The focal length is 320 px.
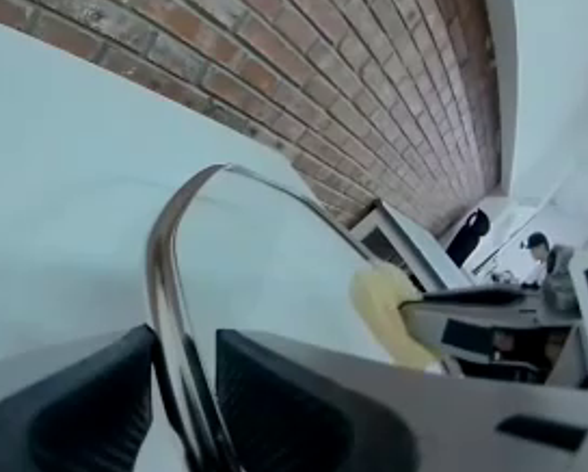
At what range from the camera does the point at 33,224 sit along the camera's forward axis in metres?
0.155

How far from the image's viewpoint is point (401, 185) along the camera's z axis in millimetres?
1546

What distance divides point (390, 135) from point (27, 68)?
1110 millimetres

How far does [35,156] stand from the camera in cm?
18.2

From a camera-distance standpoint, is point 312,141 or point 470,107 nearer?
point 312,141

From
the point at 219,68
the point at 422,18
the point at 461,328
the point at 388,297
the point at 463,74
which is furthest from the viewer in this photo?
the point at 463,74

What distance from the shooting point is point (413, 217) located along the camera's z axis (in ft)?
6.806

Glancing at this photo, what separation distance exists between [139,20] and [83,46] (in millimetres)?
102

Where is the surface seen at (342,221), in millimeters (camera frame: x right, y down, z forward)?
(213, -59, 1497)

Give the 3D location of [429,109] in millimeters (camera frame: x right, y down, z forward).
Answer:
(508, -433, 1164)

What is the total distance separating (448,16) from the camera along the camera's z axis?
832 mm

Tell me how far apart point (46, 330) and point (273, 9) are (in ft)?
2.041

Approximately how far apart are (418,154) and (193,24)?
3.837ft

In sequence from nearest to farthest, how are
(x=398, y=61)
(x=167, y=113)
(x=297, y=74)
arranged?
(x=167, y=113) → (x=297, y=74) → (x=398, y=61)

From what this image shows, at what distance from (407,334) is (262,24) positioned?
22.02 inches

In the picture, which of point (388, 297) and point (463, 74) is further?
point (463, 74)

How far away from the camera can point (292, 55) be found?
642 mm

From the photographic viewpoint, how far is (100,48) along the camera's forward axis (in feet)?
1.309

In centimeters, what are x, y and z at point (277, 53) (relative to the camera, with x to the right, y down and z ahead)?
(-1.6, -36.9, 61.3)

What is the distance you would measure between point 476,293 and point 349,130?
78.5 centimetres

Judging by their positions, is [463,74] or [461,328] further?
[463,74]

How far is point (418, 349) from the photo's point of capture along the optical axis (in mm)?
265

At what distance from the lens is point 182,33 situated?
0.464m
